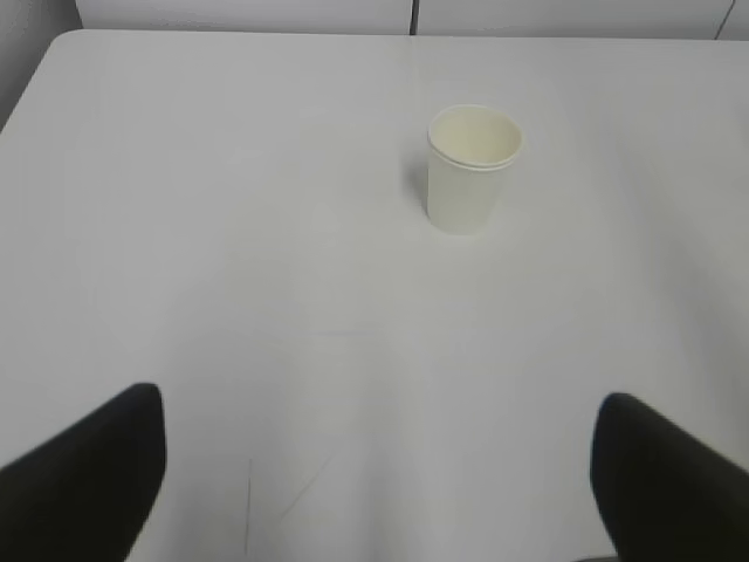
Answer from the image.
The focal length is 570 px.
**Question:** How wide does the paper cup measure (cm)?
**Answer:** 5.5

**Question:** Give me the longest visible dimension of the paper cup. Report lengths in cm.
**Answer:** 9.9

